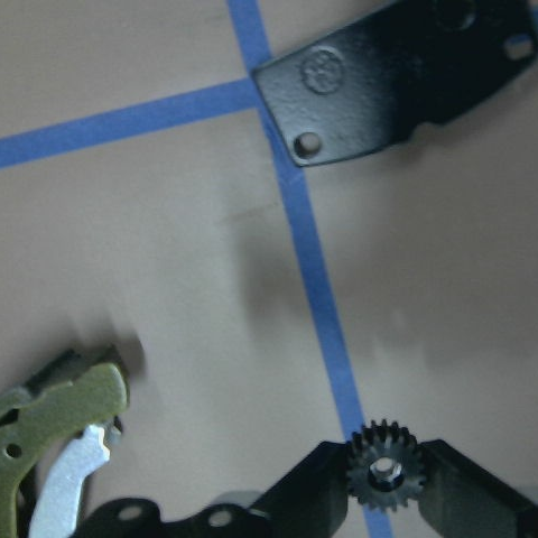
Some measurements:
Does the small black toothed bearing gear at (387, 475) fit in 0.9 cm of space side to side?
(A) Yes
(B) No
(B) No
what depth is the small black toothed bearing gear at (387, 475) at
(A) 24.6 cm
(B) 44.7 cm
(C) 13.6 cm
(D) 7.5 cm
(C) 13.6 cm
